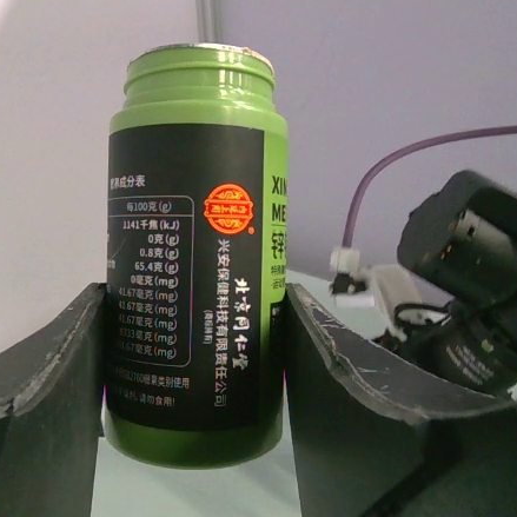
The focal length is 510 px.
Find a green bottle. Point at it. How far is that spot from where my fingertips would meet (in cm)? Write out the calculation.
Where the fingertips would meet: at (203, 300), depth ≈ 14.9 cm
Green bottle: at (199, 131), depth ≈ 11.9 cm
Ahead = object depth − fingertip depth = 11.9 − 14.9 = -3.0 cm
Right of the fingertips ≈ -0.1 cm
Down from the fingertips ≈ -4.3 cm
Distance = √(ahead² + right² + down²) = √((-3.0)² + (-0.1)² + (-4.3)²) = 5.2 cm
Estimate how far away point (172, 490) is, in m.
0.489
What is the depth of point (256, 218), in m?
0.123
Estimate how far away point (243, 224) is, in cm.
12.2
